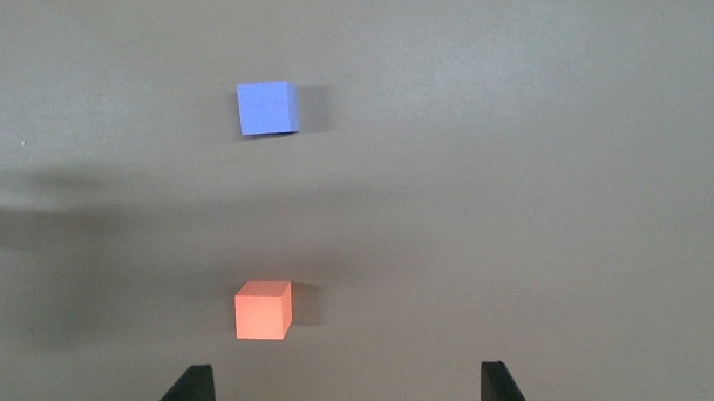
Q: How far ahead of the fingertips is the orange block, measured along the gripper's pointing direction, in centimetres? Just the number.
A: 41.3
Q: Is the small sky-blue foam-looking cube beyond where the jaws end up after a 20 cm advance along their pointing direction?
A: Yes
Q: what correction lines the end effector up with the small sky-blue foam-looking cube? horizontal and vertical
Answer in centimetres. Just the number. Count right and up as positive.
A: -11.8, +13.7
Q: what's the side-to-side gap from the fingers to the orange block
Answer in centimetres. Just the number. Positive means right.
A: -13.5
